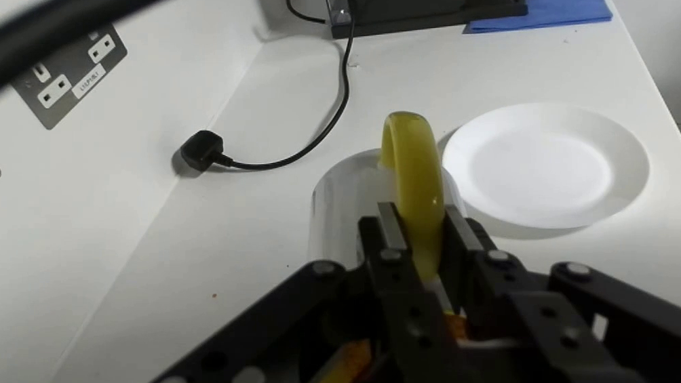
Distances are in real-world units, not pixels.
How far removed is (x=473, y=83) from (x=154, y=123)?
0.416 m

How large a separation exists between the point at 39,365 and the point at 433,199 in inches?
16.66

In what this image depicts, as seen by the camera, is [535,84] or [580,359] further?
[535,84]

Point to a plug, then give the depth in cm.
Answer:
[202,149], 57.2 cm

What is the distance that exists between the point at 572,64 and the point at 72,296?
0.643m

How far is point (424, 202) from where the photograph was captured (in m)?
0.155

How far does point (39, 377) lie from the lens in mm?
412

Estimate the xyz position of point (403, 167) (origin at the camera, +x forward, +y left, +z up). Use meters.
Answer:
(0.160, -0.021, 0.008)

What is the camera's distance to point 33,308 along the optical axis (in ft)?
1.335

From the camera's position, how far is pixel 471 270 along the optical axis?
0.129 m

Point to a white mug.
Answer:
[335,206]

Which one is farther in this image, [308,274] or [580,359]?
[308,274]

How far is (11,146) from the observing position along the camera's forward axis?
1.272ft

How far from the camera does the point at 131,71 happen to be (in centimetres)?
52.5

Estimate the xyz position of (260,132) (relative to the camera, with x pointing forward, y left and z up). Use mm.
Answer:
(642, 112, 83)

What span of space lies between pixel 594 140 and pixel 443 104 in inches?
7.14

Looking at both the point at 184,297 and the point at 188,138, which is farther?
the point at 188,138

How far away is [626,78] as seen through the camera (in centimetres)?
56.6

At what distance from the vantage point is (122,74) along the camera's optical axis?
51.0 cm
